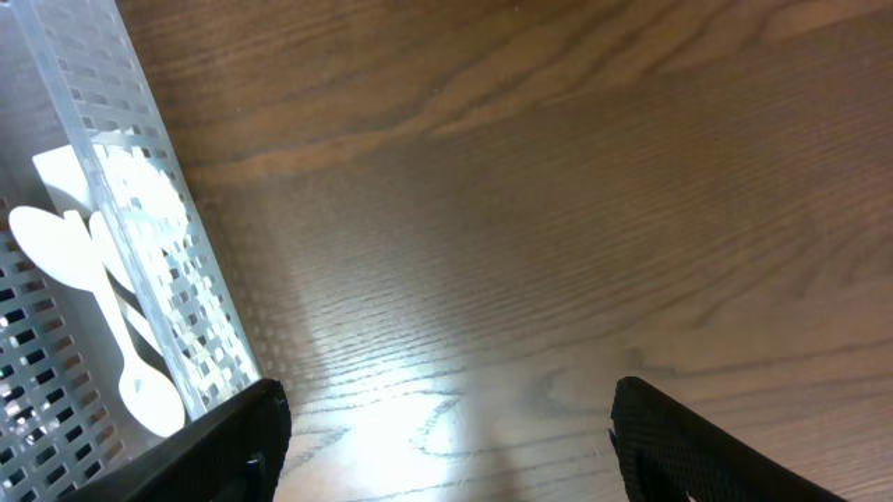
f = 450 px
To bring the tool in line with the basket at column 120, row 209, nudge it left.
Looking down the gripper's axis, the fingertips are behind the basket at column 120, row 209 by 4.9 inches.
